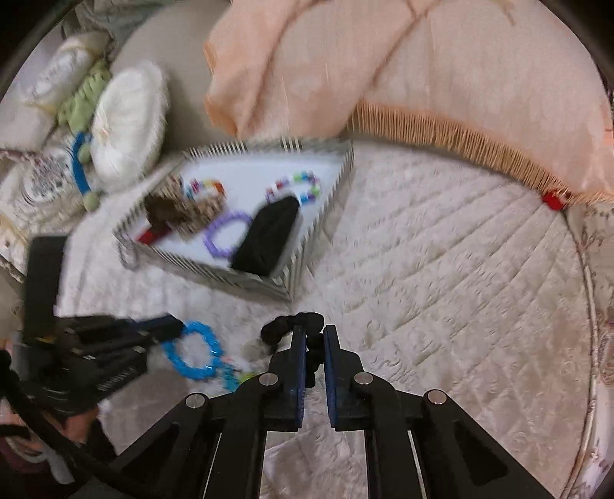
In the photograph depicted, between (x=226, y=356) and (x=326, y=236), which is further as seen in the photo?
(x=326, y=236)

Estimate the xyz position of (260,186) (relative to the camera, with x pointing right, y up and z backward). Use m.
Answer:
(-0.067, 0.120, -0.312)

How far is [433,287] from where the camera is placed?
0.19 meters

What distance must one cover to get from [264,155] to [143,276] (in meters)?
0.26

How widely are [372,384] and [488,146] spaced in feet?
1.25

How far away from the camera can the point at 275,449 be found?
13.6 cm

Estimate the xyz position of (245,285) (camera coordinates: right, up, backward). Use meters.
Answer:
(-0.056, -0.011, -0.206)

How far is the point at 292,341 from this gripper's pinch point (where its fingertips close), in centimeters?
2.4

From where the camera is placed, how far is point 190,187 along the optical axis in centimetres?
35.7

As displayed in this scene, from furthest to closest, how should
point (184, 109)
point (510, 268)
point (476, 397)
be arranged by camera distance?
point (184, 109) → point (510, 268) → point (476, 397)

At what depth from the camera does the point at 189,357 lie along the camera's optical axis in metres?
0.19

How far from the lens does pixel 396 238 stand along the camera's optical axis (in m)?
0.23

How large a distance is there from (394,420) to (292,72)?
0.44m

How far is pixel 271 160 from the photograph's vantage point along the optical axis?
0.35 meters

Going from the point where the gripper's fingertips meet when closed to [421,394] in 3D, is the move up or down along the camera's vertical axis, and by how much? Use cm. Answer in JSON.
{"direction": "down", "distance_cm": 5.3}

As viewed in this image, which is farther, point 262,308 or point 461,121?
point 461,121

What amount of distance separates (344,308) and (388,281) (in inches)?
1.83

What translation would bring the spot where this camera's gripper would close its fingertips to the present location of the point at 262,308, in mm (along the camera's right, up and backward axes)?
(-42, 4, -80)

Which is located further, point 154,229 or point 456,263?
point 154,229

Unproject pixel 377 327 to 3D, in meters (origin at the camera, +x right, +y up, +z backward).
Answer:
(0.056, -0.045, -0.183)

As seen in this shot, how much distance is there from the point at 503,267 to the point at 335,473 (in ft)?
0.79

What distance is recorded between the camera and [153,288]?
246 millimetres

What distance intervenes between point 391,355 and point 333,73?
0.37 meters

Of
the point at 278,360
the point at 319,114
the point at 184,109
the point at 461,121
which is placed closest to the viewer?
the point at 278,360

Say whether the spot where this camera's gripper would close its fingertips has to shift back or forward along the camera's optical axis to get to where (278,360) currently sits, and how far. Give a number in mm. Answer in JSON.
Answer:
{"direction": "back", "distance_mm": 36}

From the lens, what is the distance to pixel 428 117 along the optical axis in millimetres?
257

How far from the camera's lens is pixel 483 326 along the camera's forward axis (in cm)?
15.9
